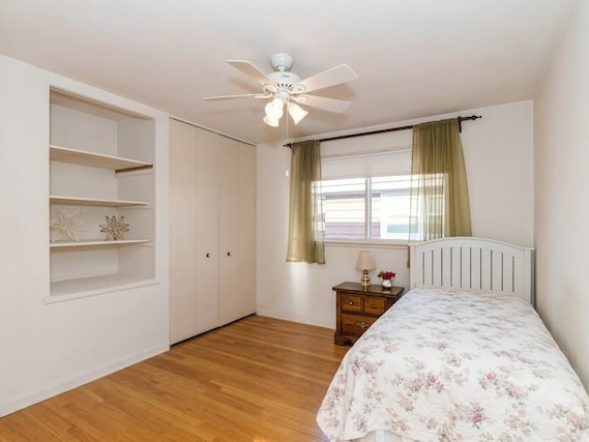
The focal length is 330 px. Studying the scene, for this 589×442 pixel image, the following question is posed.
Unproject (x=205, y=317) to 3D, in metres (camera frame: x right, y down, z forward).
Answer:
(-1.04, 1.12, 3.86)

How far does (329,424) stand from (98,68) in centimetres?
284

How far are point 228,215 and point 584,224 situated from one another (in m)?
3.42

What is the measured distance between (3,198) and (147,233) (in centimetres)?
126

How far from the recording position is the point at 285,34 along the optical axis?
1.99 metres

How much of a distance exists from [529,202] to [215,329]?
3.56 m

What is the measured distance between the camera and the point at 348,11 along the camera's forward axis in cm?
178

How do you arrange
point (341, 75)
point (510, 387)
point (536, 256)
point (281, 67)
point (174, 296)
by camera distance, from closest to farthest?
point (510, 387)
point (341, 75)
point (281, 67)
point (536, 256)
point (174, 296)

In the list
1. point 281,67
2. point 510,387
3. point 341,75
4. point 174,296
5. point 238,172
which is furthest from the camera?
point 238,172

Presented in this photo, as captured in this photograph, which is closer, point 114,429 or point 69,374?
point 114,429

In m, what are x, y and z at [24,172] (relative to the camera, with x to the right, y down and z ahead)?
(-1.95, -0.35, 2.35)

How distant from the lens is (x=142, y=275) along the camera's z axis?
133 inches

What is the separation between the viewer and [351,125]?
381 centimetres

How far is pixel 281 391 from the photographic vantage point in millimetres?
2549

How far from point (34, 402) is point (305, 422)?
196 centimetres

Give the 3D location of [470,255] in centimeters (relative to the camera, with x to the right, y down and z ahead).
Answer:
(165, 32, 317)

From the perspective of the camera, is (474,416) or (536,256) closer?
(474,416)

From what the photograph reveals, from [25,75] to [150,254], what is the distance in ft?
5.79

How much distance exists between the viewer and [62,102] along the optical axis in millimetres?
2981

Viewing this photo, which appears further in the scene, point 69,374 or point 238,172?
point 238,172

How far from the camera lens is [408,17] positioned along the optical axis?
1.84m

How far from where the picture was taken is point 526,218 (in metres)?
3.13

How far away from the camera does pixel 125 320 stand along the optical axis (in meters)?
3.01
